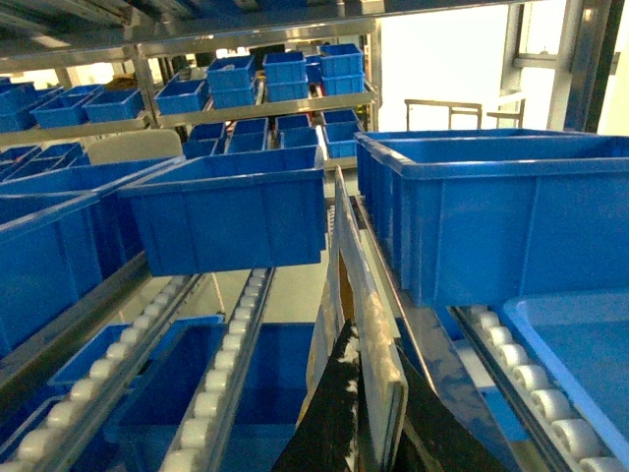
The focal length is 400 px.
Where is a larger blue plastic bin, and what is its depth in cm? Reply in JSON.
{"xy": [250, 221], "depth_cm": 67.0}
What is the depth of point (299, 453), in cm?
6.0
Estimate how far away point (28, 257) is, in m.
0.504
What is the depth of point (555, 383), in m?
0.333
